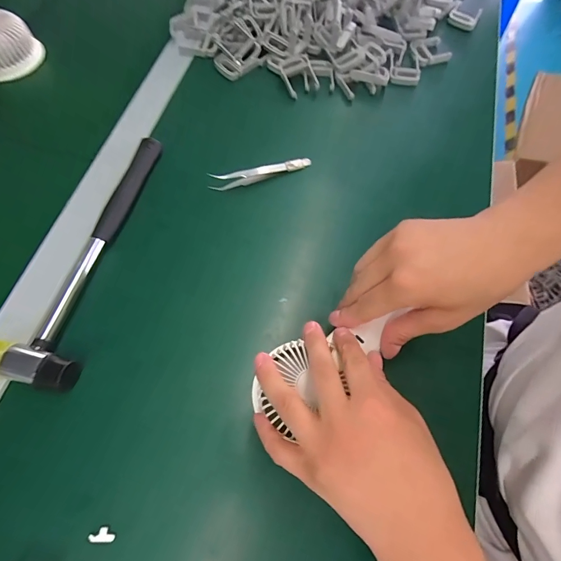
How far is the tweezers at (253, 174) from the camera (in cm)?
38.8
